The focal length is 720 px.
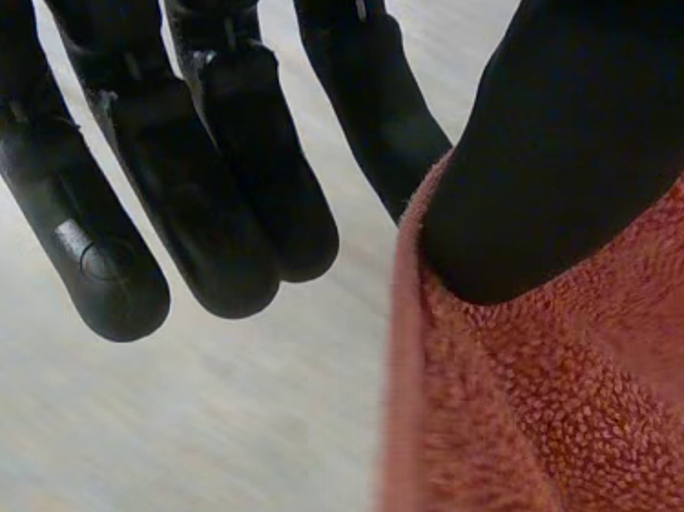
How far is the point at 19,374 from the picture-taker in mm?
616

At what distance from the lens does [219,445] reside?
0.593 meters

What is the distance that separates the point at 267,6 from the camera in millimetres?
747

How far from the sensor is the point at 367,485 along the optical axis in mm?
581

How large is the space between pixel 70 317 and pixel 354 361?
259mm

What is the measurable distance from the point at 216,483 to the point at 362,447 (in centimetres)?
12.6

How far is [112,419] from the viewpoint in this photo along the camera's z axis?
601 millimetres

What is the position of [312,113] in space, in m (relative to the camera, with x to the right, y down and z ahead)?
(-0.029, -0.136, 0.703)

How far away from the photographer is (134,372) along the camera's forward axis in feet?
2.020

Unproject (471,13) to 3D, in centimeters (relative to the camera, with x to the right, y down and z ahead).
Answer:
(12.8, -24.0, 74.1)

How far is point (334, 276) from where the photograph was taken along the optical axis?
2.117ft

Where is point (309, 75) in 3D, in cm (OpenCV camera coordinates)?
(-3.3, -17.6, 72.0)

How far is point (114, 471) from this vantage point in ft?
1.922

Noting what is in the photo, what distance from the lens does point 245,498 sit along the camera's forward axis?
57.8 centimetres

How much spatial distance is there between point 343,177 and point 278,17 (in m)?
0.192

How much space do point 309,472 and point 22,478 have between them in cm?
24.5

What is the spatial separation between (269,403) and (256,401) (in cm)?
1.1
